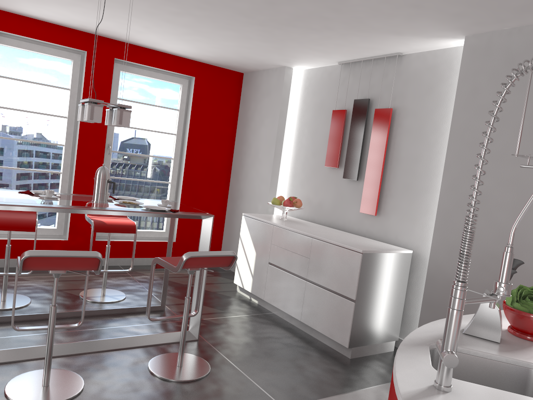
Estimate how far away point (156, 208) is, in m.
3.425
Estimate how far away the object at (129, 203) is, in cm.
354.6
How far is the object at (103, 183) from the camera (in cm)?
343.3
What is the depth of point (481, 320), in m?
1.786
